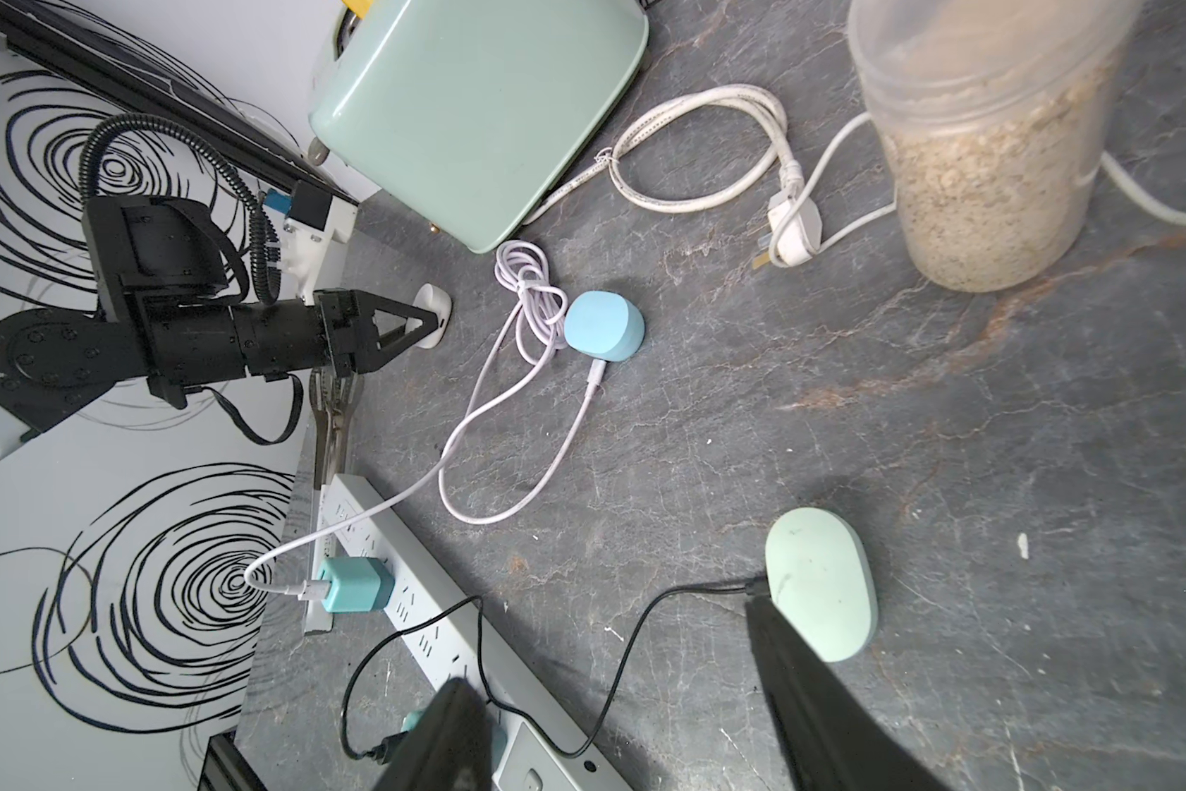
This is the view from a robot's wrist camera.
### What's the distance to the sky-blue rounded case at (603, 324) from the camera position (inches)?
13.1

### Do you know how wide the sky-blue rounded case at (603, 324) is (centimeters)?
5.9

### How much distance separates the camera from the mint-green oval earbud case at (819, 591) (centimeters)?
21.7

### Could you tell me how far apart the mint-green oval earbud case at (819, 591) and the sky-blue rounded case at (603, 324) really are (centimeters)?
20.7

